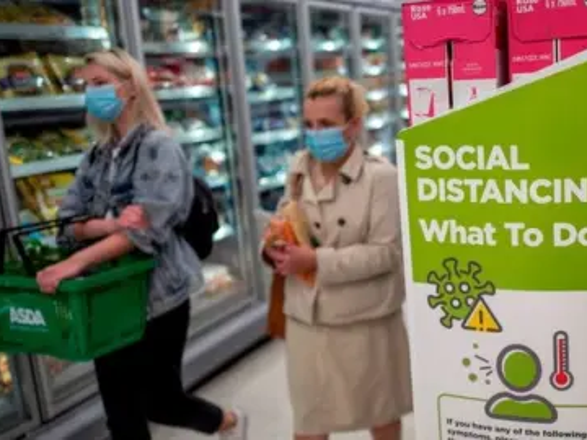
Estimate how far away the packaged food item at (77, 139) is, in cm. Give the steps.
Endpoints: (61, 134), (89, 134)
Real size ~ 13.5 cm
Apparent size = 89 - 61 = 28 px
Focal length ~ 710 px
Depth = focal length * real size / apparent size = 710 * 13.5 / 28 = 342.3 cm
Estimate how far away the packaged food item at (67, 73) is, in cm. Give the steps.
Endpoints: (46, 63), (84, 63)
Real size ~ 17.7 cm
Apparent size = 84 - 46 = 38 px
Depth = focal length * real size / apparent size = 710 * 17.7 / 38 = 330.7 cm
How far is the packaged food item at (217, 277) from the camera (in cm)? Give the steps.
Endpoints: (204, 279), (235, 279)
Real size ~ 19.3 cm
Apparent size = 235 - 204 = 31 px
Depth = focal length * real size / apparent size = 710 * 19.3 / 31 = 442.0 cm
